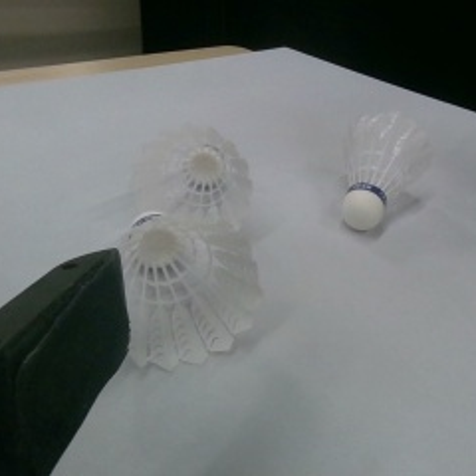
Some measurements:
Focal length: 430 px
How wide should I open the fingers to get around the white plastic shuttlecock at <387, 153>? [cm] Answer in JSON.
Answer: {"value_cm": 4.8}
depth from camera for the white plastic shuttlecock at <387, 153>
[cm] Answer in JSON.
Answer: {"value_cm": 27.6}
